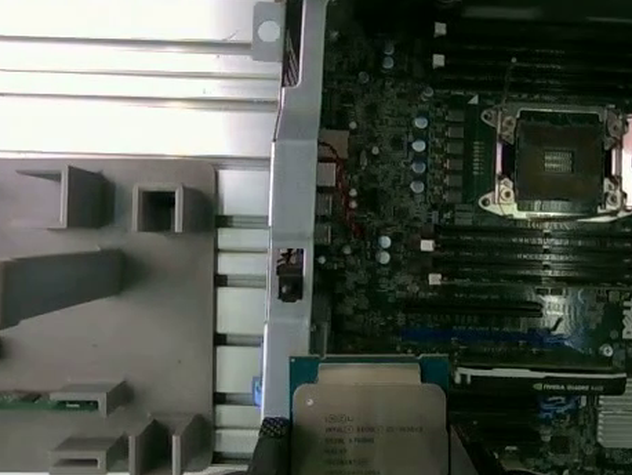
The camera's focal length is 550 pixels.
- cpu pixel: <367, 452>
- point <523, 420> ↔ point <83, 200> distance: 31 centimetres
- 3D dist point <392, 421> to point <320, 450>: 2 centimetres
